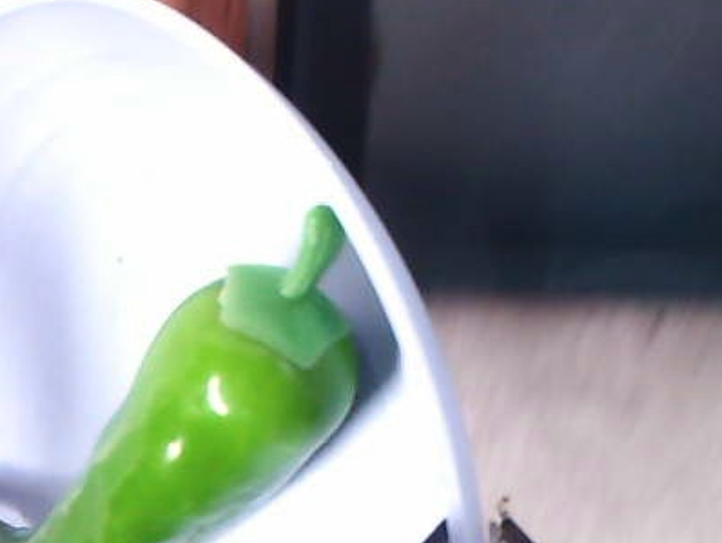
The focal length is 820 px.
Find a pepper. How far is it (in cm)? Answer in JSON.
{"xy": [245, 384], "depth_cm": 12.6}
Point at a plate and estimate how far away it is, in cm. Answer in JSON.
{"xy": [87, 157], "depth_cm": 16.9}
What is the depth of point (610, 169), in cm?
25.6
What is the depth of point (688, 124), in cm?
24.3
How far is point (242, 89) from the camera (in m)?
0.115
